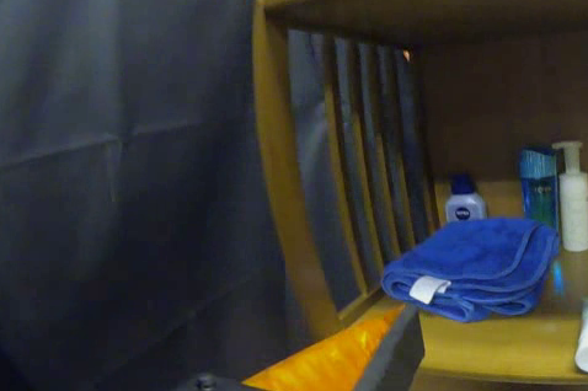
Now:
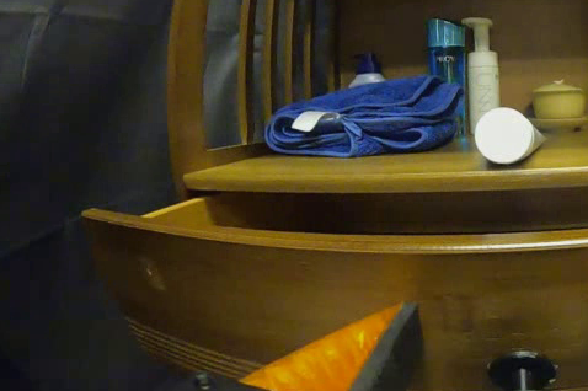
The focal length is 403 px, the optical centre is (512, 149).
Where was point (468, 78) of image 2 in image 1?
[560, 206]
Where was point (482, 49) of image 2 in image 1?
[574, 172]
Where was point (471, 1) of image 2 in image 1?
[560, 113]
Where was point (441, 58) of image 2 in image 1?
[534, 189]
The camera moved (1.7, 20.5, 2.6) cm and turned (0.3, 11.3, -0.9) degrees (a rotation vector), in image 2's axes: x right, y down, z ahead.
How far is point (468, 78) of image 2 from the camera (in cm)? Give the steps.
Same point in image 1: (560, 206)
Lens distortion: too large to triangulate
Depth by eye ≈ 56.5 cm
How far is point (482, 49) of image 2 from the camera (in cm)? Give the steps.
Same point in image 1: (574, 172)
Lens distortion: too large to triangulate
Depth by eye ≈ 56.2 cm
